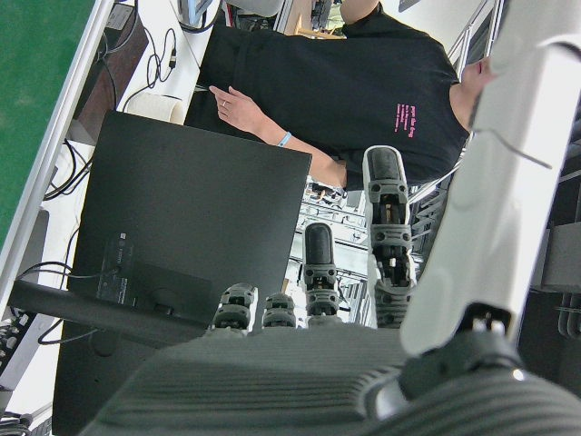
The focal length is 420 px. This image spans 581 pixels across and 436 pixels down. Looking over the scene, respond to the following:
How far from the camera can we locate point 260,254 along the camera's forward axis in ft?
1.972

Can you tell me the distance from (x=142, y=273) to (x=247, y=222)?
0.176 metres

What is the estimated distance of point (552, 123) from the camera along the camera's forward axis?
0.071 metres

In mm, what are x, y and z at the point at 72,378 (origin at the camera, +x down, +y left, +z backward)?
(246, 343, -655)

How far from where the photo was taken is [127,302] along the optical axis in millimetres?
627

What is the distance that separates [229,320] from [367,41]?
1.109 meters

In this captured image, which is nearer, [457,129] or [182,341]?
[182,341]

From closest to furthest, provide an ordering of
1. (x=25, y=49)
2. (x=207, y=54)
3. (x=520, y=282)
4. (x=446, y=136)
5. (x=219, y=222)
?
(x=520, y=282) < (x=25, y=49) < (x=219, y=222) < (x=446, y=136) < (x=207, y=54)

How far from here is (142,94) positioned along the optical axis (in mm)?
895

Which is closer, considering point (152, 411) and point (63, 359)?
point (152, 411)

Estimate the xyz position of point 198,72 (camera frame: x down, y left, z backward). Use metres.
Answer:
(-0.434, 0.274, -1.231)

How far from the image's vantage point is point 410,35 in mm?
1151

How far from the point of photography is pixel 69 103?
9.94 inches

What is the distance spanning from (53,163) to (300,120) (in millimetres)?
930

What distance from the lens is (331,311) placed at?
20.7 centimetres

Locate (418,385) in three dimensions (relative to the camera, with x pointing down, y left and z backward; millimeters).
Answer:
(28, -21, -71)

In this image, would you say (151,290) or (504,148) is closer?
(504,148)

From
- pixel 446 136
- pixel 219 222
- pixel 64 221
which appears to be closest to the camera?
pixel 219 222

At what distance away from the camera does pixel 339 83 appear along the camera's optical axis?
3.662 feet

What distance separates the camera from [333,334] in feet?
0.316

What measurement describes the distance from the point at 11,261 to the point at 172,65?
0.899m

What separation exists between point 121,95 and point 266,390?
731 millimetres

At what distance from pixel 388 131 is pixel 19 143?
98.3 centimetres
